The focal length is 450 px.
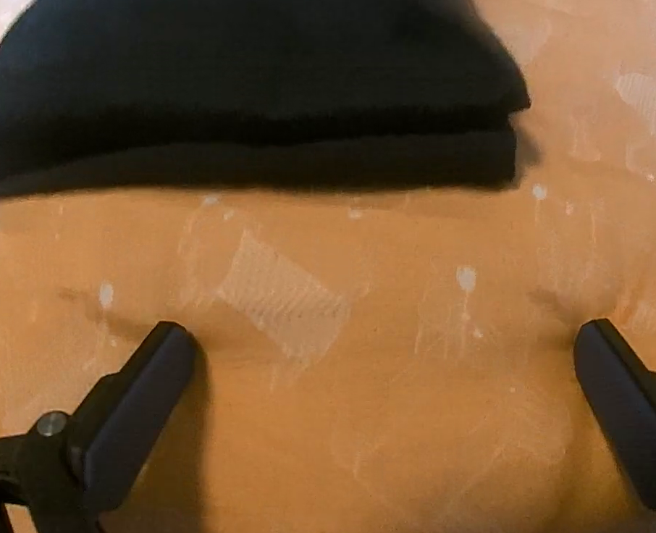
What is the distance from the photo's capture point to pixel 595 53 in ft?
0.47

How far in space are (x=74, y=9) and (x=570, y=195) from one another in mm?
246

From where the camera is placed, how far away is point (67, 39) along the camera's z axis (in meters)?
0.17

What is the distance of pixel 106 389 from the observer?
8.9cm

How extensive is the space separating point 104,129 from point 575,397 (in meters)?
0.19

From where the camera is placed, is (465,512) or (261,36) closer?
(465,512)

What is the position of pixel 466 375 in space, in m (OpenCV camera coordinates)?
(0.037, 0.031, 0.115)

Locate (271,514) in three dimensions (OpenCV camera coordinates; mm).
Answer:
(-17, 70, 109)

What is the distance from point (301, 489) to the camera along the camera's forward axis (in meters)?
0.11

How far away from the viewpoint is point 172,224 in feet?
0.47

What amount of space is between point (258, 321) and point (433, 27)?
0.12 m

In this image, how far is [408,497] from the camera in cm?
10.6

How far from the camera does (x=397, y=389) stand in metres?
0.12

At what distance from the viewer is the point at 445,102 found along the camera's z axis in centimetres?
12.9

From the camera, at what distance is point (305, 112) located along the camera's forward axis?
5.45 inches

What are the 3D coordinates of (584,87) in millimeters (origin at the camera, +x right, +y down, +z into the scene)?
(98, -66, 137)

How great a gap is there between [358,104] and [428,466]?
111mm

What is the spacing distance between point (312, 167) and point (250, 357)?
2.47 inches

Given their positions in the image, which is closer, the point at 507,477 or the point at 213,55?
the point at 507,477

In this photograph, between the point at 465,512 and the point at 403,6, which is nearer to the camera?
the point at 465,512

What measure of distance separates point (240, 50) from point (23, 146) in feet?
0.36
